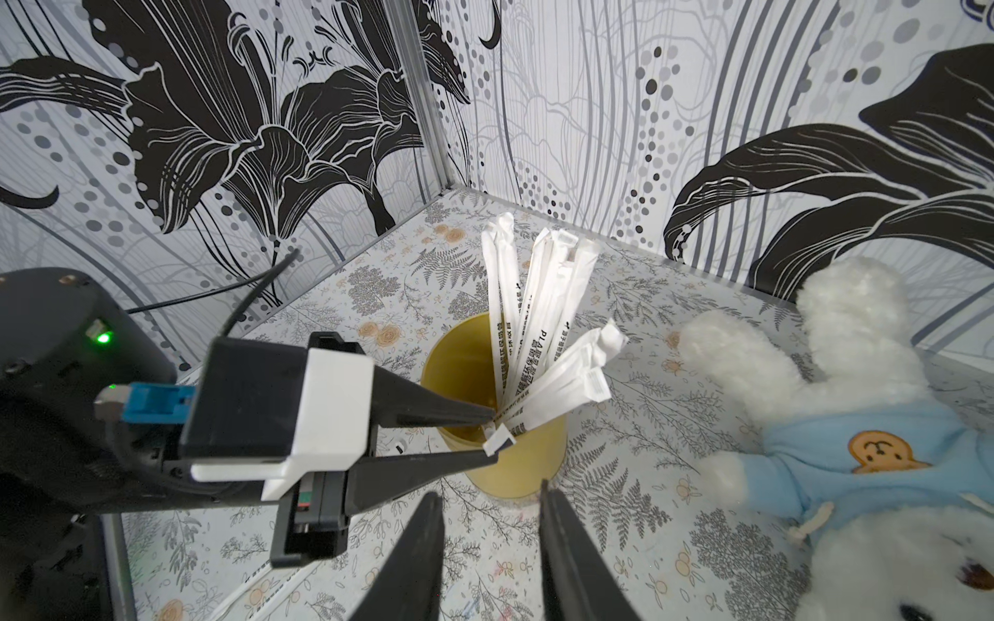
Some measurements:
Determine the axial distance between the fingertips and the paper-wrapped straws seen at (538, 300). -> 18.2 centimeters
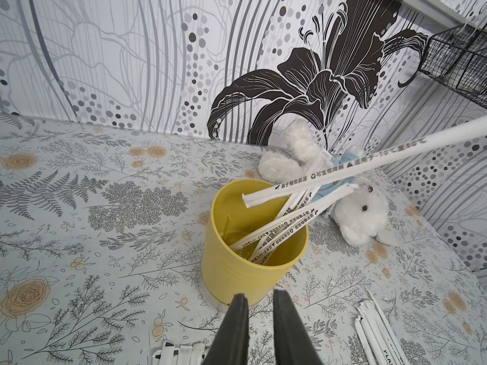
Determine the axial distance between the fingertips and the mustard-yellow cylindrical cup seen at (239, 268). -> 8.2 centimeters
